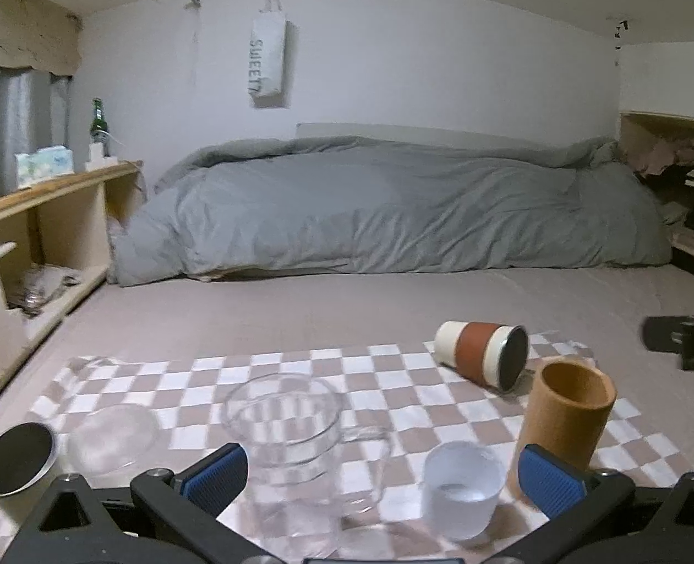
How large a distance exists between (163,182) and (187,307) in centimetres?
56.0

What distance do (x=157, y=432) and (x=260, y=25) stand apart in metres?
1.294

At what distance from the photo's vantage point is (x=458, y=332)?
49.0 cm

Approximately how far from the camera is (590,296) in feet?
3.146

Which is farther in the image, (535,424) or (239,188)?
(239,188)

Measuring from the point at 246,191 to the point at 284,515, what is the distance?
0.984 meters

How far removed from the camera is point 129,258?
988mm

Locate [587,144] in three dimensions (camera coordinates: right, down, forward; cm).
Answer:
(95.0, -60.6, 140.2)

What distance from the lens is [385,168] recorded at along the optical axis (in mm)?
1245

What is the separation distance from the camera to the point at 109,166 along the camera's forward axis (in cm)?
112.6

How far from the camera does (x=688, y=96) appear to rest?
1.037 meters

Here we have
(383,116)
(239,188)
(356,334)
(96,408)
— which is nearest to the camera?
(96,408)

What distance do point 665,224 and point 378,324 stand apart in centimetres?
127.3

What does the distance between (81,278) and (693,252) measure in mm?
1973

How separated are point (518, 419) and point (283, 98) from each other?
1263 millimetres

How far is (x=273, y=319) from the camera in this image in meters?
0.849

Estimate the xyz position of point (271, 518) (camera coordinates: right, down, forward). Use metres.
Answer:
(-0.054, 0.155, 0.239)

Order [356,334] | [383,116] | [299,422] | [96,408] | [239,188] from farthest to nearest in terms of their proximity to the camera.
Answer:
[383,116] > [239,188] > [356,334] > [96,408] > [299,422]

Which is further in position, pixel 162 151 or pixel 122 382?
pixel 162 151

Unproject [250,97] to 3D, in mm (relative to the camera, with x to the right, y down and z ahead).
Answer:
(-339, -644, 1288)

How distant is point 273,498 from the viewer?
0.758 ft

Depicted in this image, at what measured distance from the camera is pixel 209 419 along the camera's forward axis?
16.46 inches

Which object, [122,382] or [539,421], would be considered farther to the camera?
[122,382]
